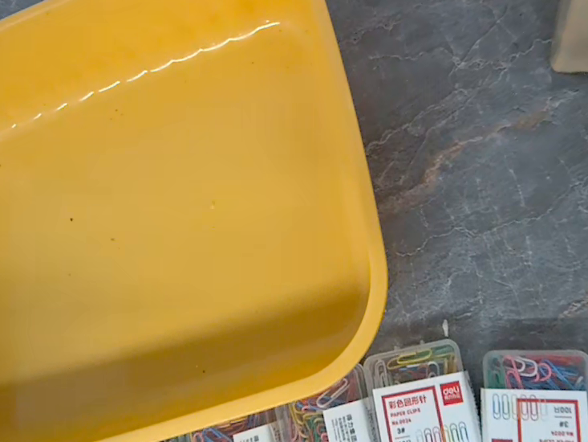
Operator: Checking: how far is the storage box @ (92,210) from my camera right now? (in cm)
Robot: 38.7cm
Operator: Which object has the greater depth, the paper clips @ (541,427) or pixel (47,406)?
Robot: Pixel (47,406)
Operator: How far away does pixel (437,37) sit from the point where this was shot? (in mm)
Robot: 335mm
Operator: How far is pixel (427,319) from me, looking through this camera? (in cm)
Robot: 30.2cm
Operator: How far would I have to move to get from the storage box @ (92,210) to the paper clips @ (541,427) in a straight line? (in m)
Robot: 0.308m
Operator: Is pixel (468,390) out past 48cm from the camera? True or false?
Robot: False
